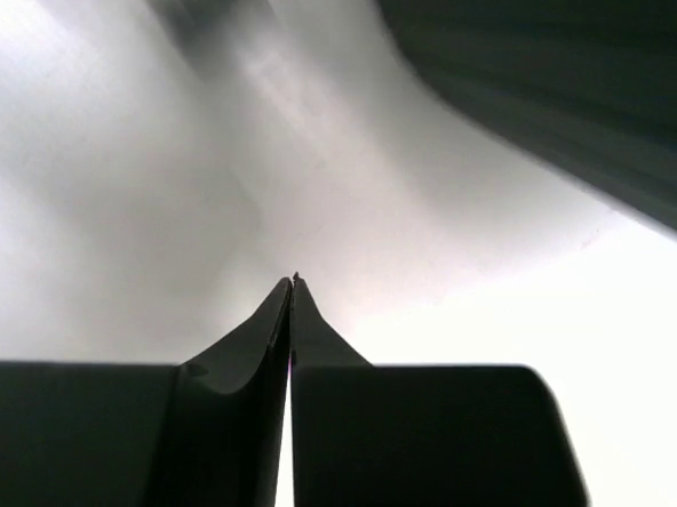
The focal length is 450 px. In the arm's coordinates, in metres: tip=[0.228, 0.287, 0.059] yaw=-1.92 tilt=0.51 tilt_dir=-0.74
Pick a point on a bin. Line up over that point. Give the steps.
Bin: at (541, 63)
Going straight down, the gripper lands at: (275, 238)
Error right in the picture ≈ 0.044 m
Error up in the picture ≈ 0.071 m
Picture right, in the arm's axes = (cos(yaw), sin(yaw)) = (cos(-1.92), sin(-1.92)) = (-0.342, -0.940)
Picture up, in the arm's axes = (-sin(yaw), cos(yaw)) = (0.940, -0.342)
Move = error right * picture right + error up * picture up = 0.044 * (-0.342, -0.940) + 0.071 * (0.940, -0.342) = (0.052, -0.066) m
Goal = tip + move = (0.228, 0.287) + (0.052, -0.066) = (0.280, 0.221) m
Length of the move = sqrt(0.052^2 + (-0.066)^2) = 0.084 m
Lined up before the move (within 0.02 m)? 0.084 >= 0.02, so no
